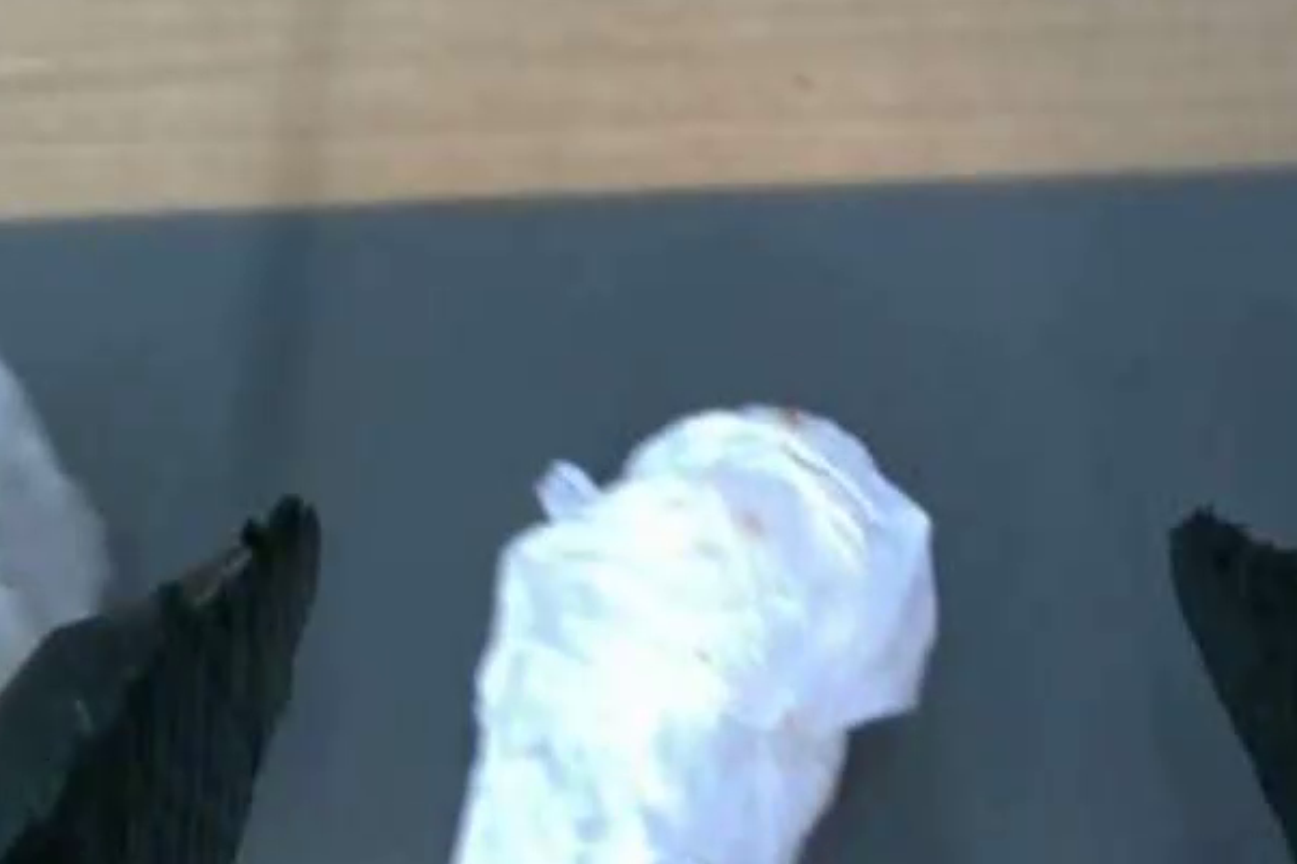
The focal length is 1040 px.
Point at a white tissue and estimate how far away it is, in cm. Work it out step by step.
Position in the image: (718, 612)
Edges: (490, 642), (827, 800)
Apparent size = sqrt((827 - 490)^2 + (800 - 642)^2) = 372 px
True size ≈ 5.7 cm
Depth = focal length * true size / apparent size = 1040 * 5.7 / 372 = 15.9 cm
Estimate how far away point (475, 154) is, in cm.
24.2
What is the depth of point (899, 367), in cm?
22.5
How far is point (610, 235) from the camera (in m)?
0.234
